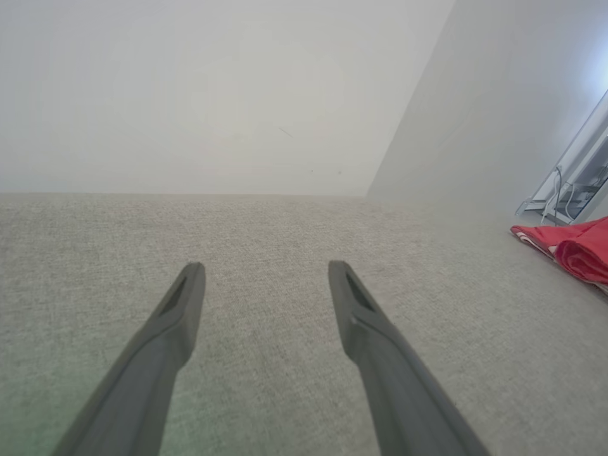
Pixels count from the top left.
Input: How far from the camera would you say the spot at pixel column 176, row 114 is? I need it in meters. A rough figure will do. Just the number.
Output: 0.39
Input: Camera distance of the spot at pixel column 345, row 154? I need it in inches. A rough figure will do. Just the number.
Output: 24
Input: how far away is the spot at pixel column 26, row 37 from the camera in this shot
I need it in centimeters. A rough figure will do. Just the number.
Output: 26
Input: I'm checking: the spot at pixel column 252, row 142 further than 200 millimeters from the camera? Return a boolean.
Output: true
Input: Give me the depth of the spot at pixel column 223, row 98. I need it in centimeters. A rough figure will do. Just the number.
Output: 42
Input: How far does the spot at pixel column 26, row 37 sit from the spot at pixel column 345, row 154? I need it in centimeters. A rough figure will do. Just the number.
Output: 49
